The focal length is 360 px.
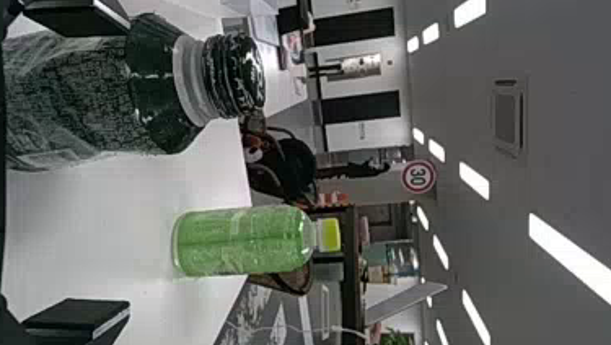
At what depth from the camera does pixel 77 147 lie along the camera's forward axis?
157 millimetres

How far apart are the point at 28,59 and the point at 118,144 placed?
0.166ft

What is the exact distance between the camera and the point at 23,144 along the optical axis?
0.514ft

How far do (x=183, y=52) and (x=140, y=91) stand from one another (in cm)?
2.4

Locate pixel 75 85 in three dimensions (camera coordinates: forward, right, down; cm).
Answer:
(14.0, -9.3, -3.5)

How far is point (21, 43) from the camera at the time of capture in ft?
0.52

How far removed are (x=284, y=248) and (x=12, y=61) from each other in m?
0.23

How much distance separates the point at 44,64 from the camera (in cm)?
14.3

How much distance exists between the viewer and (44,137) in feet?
0.50

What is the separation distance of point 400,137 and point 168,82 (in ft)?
23.38

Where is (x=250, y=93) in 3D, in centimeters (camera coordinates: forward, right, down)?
(15.7, -2.5, -3.5)

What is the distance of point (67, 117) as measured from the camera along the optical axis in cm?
14.6

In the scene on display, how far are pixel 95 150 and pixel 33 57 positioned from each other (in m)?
0.04

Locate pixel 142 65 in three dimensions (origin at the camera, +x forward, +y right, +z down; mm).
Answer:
(139, -65, -43)

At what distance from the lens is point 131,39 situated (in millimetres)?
140

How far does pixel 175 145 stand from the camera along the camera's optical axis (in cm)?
16.0

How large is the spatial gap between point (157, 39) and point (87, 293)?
0.18 m

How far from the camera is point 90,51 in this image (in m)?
0.14
